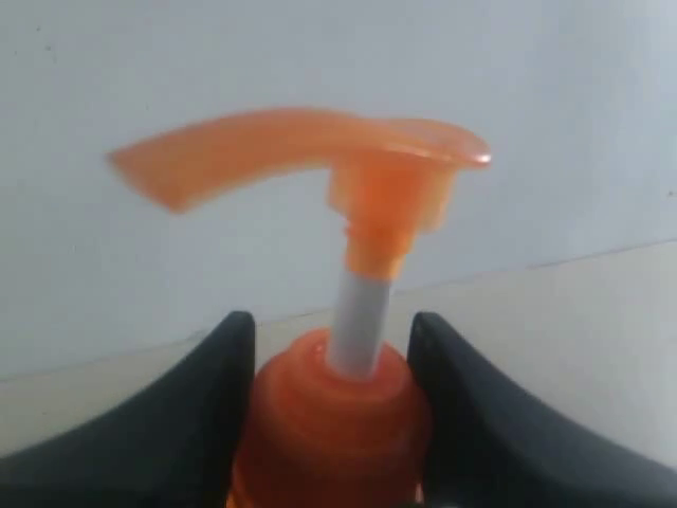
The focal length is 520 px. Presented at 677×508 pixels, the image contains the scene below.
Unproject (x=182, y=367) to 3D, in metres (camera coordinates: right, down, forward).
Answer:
(-0.026, 0.023, 0.088)

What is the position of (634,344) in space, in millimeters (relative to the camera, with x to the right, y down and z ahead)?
(366, 140, 646)

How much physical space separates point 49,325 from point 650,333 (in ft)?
2.26

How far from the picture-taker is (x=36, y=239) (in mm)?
397

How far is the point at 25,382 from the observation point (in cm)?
43.9

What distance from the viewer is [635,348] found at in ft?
2.09

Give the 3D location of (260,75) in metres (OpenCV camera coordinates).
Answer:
(-0.062, -0.126, 0.428)

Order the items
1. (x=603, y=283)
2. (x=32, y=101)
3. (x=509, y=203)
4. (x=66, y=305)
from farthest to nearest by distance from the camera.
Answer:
(x=603, y=283), (x=509, y=203), (x=66, y=305), (x=32, y=101)

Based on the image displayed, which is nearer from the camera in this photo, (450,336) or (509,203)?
(450,336)

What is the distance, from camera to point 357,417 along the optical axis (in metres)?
0.09

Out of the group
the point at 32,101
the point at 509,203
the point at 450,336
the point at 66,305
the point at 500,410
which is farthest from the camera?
the point at 509,203

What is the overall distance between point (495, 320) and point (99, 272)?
461 millimetres

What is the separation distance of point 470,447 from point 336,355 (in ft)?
0.11

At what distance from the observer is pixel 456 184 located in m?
0.62

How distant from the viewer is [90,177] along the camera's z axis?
1.299 ft

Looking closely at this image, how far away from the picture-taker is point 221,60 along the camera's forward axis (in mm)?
406

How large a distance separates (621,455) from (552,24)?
0.60 meters

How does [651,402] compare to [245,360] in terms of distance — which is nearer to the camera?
[245,360]

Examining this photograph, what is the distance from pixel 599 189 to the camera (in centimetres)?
80.2

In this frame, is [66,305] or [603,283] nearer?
[66,305]

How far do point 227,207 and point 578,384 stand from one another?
402 mm

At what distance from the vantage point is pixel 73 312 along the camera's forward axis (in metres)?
0.44
